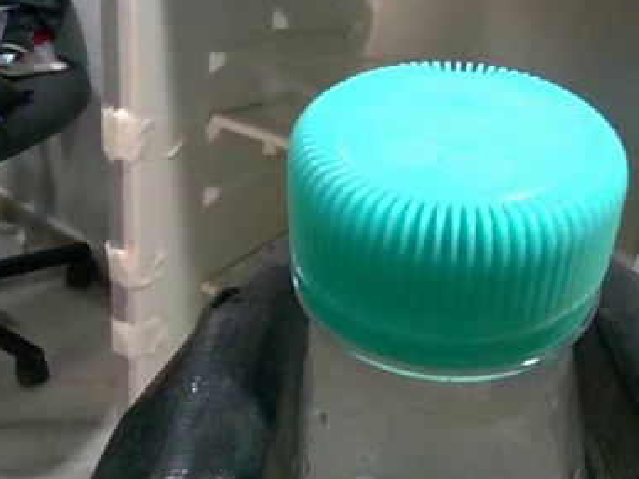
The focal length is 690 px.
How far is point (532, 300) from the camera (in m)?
0.061
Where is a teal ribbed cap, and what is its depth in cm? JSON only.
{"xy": [459, 189], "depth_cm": 6.0}
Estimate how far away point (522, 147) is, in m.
0.066
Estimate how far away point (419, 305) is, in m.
0.061
